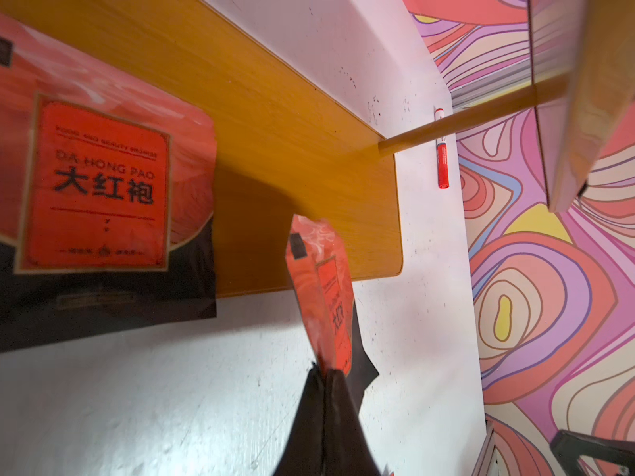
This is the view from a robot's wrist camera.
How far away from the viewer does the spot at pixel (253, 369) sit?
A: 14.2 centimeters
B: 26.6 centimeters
A
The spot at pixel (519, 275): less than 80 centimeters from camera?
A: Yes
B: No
A
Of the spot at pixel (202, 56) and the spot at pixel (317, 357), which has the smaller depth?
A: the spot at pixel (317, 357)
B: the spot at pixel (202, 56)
A
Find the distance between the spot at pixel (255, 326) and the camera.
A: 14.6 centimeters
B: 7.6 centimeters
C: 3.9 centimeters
A
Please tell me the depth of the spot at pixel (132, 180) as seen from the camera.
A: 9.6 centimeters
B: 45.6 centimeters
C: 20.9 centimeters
A
